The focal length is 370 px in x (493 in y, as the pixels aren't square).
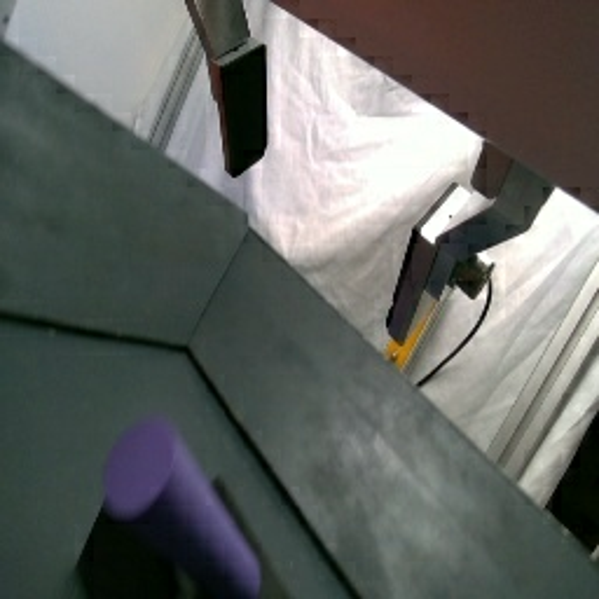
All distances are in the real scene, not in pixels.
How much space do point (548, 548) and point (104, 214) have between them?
0.56 metres

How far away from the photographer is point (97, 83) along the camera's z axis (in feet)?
2.92

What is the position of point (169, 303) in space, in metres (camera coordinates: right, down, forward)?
(-0.167, 0.001, 0.497)

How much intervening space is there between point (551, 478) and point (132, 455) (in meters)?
0.50

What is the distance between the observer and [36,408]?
0.29 m

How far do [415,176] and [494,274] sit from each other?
173 mm

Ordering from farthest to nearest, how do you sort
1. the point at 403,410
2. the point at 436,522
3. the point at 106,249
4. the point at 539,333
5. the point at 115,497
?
the point at 539,333 > the point at 403,410 > the point at 106,249 > the point at 436,522 > the point at 115,497

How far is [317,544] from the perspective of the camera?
385 mm

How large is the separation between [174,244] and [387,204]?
0.35 m

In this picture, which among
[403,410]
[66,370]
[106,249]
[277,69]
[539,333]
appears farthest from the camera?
[277,69]

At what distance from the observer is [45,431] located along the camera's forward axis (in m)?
0.28

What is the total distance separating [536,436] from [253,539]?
38.0 cm

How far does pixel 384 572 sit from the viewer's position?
14.37 inches

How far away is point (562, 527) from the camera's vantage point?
390 millimetres

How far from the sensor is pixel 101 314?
0.41 meters

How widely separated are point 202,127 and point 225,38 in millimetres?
850

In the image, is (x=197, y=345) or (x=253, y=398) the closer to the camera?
(x=253, y=398)

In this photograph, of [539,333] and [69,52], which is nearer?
[539,333]

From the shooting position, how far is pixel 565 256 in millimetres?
503

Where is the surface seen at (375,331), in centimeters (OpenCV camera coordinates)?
(14.1, 3.7, 62.2)

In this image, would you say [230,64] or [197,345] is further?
[197,345]

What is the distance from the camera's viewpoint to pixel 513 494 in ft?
1.34

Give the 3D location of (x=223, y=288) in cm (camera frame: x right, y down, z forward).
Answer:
(-10.8, -1.5, 57.7)
